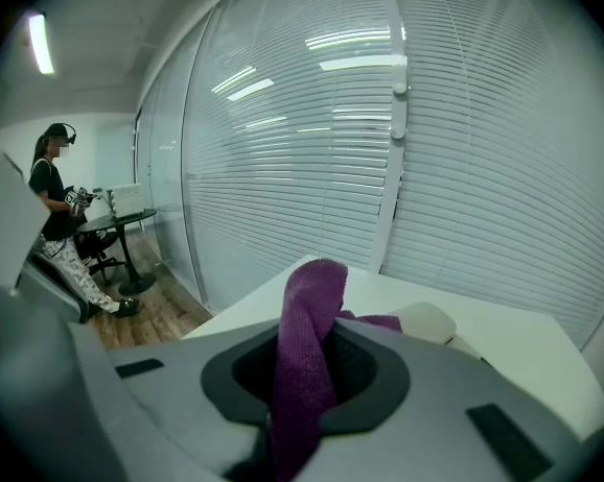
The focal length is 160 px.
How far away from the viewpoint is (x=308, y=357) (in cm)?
6.4

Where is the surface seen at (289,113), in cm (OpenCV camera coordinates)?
(-3.8, -38.0, 39.1)

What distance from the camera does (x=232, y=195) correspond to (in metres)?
0.60

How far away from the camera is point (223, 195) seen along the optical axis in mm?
638

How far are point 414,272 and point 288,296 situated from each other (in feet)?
1.28

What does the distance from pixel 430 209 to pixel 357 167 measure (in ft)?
0.65

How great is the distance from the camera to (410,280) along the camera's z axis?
355mm

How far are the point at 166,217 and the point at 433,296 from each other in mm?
1737

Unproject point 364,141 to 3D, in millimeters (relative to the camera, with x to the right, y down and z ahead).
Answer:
(148, -239, 324)

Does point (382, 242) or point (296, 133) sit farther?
point (296, 133)

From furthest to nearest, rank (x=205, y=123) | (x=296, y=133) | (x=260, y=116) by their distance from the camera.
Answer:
(x=205, y=123) > (x=260, y=116) > (x=296, y=133)

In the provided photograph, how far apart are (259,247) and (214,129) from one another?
571 mm

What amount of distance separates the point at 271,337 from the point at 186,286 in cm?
168.9

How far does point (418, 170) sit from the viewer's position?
0.938 feet

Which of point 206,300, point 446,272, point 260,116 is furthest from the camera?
point 206,300

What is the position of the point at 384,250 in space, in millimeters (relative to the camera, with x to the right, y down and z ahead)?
(192, 24, 344)

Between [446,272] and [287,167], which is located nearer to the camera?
[446,272]

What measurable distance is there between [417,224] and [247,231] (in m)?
0.57

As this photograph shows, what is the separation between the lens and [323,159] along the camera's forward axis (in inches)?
15.25

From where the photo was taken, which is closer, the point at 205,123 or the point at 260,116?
the point at 260,116

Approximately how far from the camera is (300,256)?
50.8 cm

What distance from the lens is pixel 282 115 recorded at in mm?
403

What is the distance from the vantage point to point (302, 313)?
7.9 centimetres
